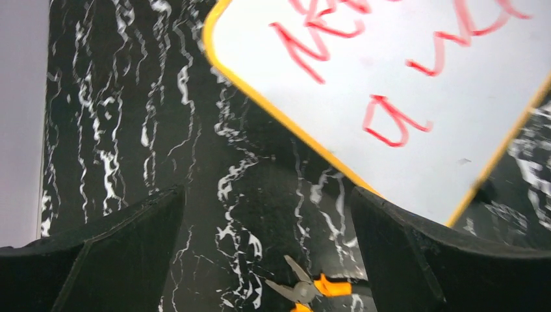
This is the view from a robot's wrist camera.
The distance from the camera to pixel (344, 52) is 8 inches.
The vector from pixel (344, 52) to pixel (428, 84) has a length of 3 inches.
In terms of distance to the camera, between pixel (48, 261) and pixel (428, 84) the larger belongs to pixel (428, 84).
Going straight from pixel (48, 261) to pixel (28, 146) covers 17 inches.
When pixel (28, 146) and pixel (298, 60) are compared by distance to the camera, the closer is pixel (298, 60).
